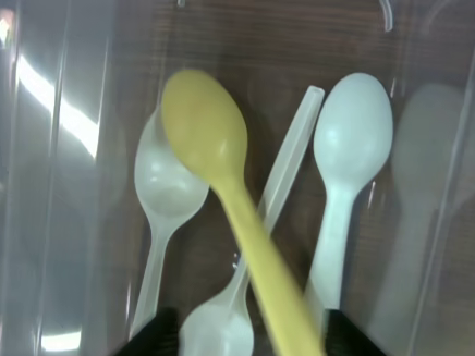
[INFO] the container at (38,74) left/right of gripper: Left.
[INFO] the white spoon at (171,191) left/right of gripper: Left.
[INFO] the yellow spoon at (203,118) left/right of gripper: Left.
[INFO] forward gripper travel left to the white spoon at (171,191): 3.0 inches.
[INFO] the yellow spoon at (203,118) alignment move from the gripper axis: Left: 0.8 inches / up: 1.5 inches.
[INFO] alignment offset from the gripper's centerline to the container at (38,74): Left: 4.3 inches / up: 2.1 inches.
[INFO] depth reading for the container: 7.1 inches.
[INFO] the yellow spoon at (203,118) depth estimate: 5.7 inches.
